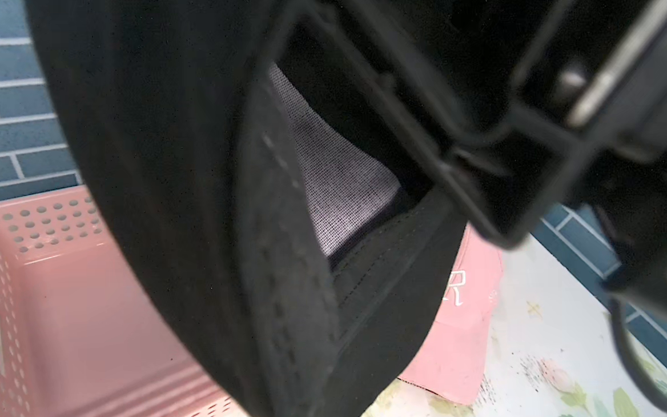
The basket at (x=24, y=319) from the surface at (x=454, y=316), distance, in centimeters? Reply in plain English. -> The distance from the basket at (x=24, y=319) to the surface at (x=454, y=316) is 45.9 cm.
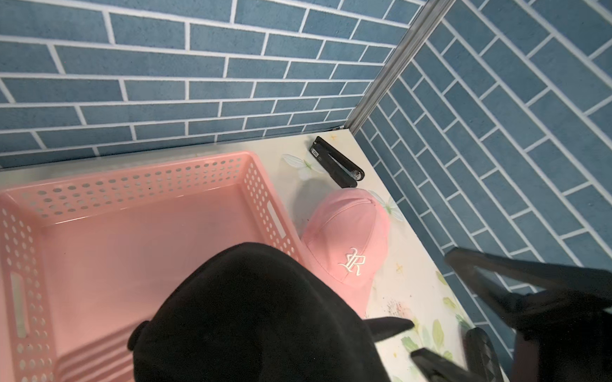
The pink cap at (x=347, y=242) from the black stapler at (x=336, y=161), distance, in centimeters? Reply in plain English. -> The distance from the pink cap at (x=347, y=242) to the black stapler at (x=336, y=161) is 26.4 cm.
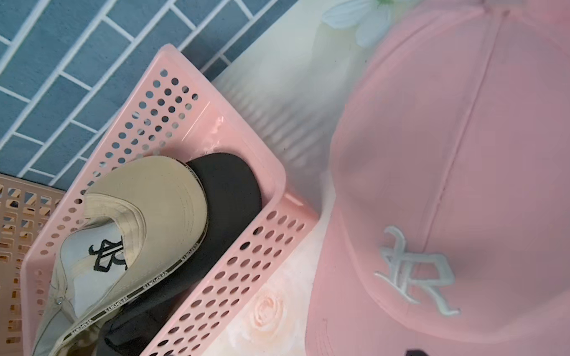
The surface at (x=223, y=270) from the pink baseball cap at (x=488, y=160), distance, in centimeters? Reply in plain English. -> The distance from the surface at (x=223, y=270) to the pink baseball cap at (x=488, y=160) is 17.4 cm.
